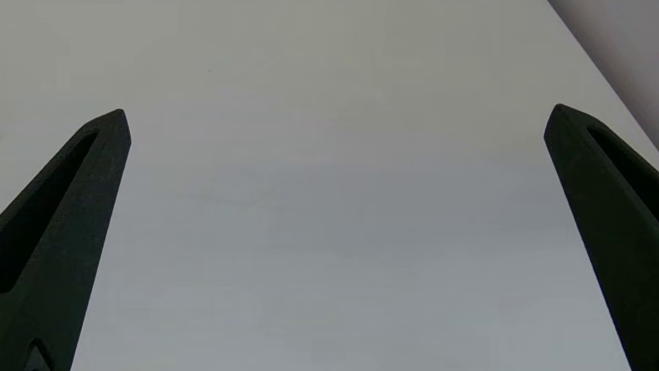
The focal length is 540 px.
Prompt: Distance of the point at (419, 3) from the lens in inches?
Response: 24.3 inches, roughly.

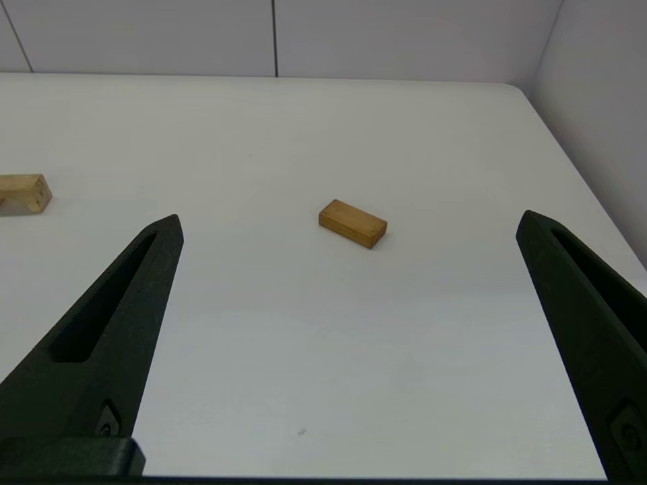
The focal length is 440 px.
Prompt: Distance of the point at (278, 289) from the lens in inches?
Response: 14.2 inches, roughly.

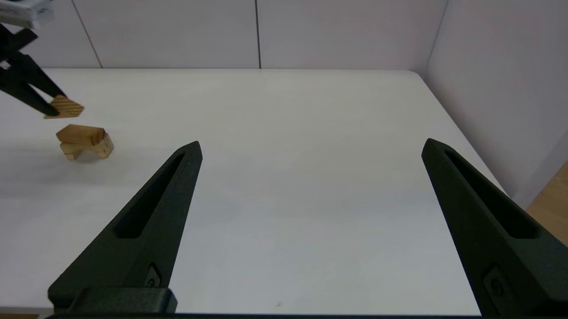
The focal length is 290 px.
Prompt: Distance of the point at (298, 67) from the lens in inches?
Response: 26.8 inches, roughly.

